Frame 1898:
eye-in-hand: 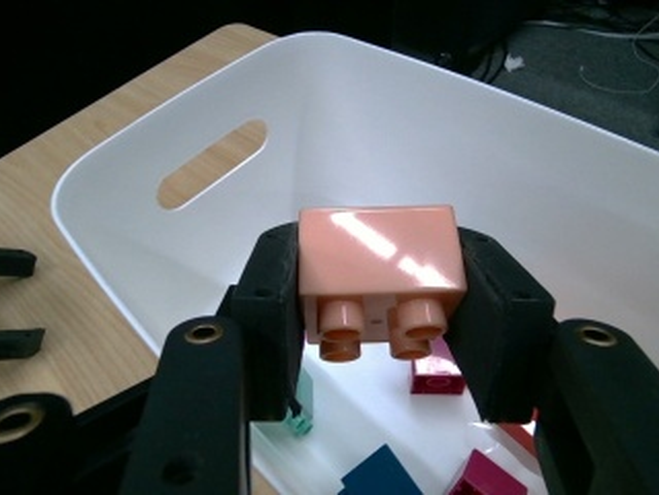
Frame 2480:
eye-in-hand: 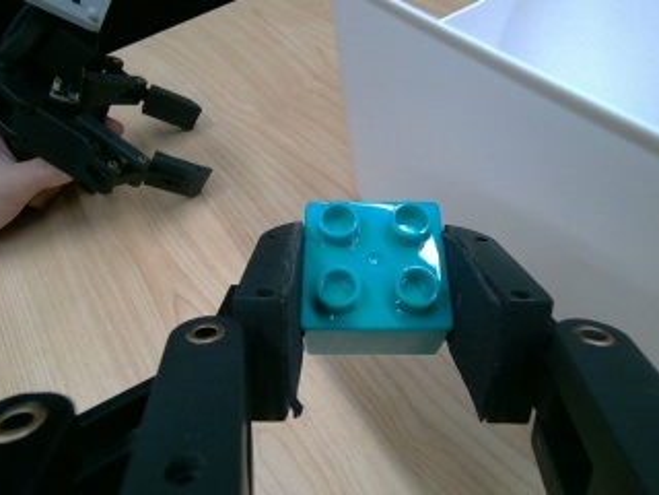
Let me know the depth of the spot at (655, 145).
3.8 inches.
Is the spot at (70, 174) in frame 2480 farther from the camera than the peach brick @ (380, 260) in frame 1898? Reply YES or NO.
YES.
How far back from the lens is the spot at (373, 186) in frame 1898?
12.6 inches.
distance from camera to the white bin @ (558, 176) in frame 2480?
5.0 inches.
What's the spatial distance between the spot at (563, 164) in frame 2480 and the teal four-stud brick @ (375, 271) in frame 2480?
2.5 inches.
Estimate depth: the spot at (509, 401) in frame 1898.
3.1 inches.
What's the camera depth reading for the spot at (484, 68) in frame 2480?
5.0 inches.
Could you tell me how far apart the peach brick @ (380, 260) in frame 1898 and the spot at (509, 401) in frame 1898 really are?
1.4 inches.
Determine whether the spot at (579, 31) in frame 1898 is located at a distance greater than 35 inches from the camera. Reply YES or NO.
YES.
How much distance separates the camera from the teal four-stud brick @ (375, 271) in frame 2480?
4.0 inches.
